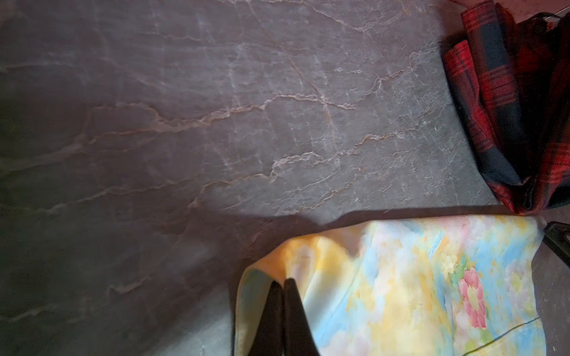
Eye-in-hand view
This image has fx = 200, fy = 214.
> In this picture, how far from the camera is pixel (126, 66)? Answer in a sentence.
Along the camera's viewing axis, pixel (126, 66) is 10.2 cm out.
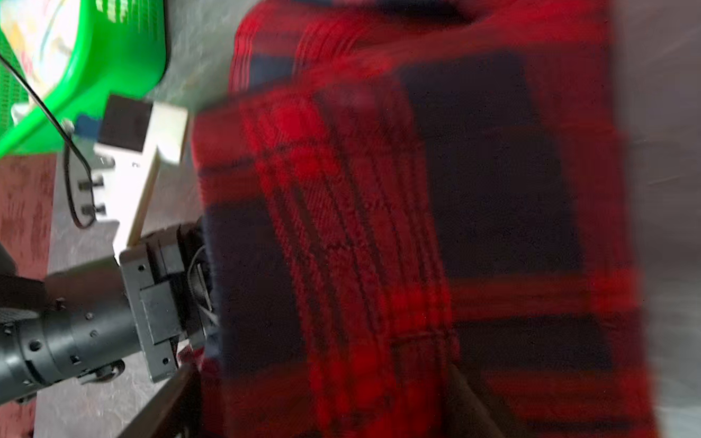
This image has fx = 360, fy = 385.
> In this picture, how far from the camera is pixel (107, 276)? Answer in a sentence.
Along the camera's viewing axis, pixel (107, 276) is 18.9 cm out.
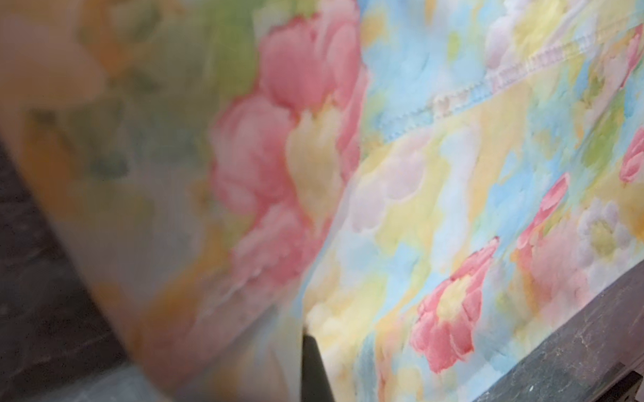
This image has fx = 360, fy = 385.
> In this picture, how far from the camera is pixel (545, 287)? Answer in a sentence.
Along the camera's viewing axis, pixel (545, 287) is 21.6 cm out.
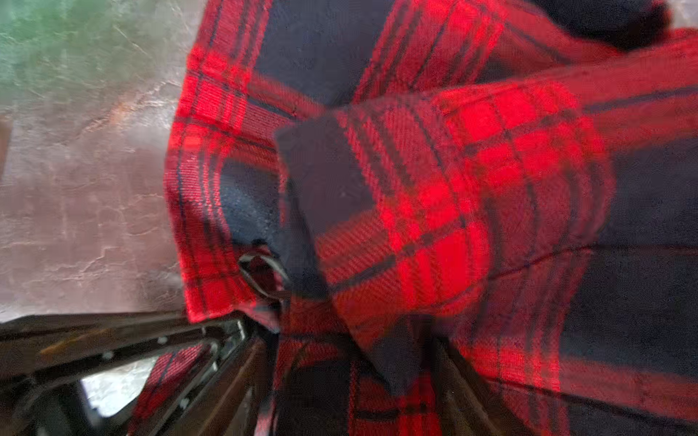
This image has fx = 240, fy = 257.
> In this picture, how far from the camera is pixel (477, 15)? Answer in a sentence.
Along the camera's viewing axis, pixel (477, 15) is 9.3 cm out.
